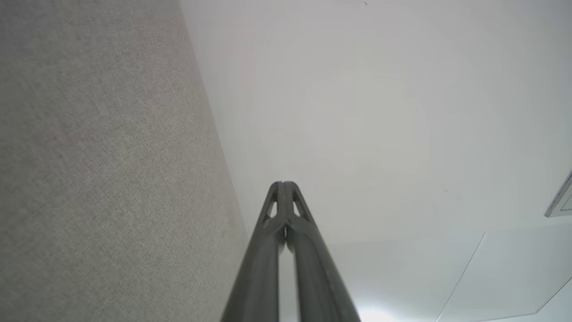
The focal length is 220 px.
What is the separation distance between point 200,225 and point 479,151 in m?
0.672

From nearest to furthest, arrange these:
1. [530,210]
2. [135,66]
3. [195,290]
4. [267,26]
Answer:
1. [135,66]
2. [195,290]
3. [267,26]
4. [530,210]

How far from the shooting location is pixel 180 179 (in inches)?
10.37

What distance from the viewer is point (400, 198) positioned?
2.121 ft

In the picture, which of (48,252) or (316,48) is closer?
(48,252)

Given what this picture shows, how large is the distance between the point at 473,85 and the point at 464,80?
2.4cm

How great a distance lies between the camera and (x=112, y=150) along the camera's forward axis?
0.175 metres

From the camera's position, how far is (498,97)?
48.2cm

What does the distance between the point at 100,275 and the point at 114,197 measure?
0.187 feet

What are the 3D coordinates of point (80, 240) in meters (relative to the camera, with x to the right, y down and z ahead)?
(-0.137, 0.060, 0.143)

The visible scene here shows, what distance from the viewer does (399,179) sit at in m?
0.616

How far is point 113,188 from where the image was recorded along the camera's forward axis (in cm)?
17.3

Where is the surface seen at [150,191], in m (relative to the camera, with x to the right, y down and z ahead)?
(-0.129, 0.037, 0.212)

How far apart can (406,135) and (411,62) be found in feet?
0.571

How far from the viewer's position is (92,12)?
170 millimetres

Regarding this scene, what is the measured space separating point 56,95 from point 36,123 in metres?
0.024

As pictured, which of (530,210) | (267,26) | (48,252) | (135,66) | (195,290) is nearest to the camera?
(48,252)

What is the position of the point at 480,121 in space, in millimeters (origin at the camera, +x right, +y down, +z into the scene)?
(468, -73, 515)

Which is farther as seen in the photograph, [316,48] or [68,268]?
[316,48]

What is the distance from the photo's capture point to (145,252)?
0.198 m

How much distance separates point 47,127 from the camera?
0.428ft

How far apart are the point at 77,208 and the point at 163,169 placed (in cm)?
9.4

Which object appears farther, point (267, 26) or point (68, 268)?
point (267, 26)
